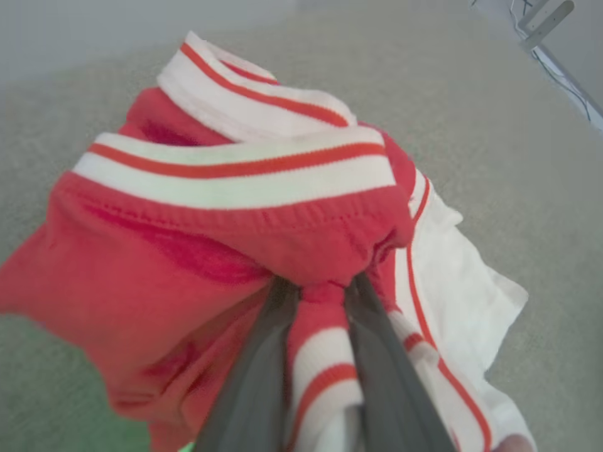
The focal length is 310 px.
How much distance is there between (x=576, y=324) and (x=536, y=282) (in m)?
0.048

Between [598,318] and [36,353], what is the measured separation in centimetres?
37.2

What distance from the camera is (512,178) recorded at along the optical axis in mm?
277

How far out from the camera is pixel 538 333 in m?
0.203

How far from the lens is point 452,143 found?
263 millimetres

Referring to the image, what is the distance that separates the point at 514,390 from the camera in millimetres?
175

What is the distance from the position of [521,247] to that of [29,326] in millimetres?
309

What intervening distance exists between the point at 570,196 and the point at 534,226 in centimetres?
9.9

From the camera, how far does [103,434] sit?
0.382ft

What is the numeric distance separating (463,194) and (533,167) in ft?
0.428

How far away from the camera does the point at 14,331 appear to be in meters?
0.124

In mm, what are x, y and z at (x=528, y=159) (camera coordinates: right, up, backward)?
(240, 71, -302)

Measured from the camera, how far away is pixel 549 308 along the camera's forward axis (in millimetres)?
218

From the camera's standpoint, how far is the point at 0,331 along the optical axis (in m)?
0.123

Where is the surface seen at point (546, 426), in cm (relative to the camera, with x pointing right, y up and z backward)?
(15.0, -12.4, -17.3)

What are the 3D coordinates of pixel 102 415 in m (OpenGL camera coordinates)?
(-0.074, -0.071, -0.119)

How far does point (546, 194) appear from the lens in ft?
0.946

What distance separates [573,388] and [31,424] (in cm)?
29.9
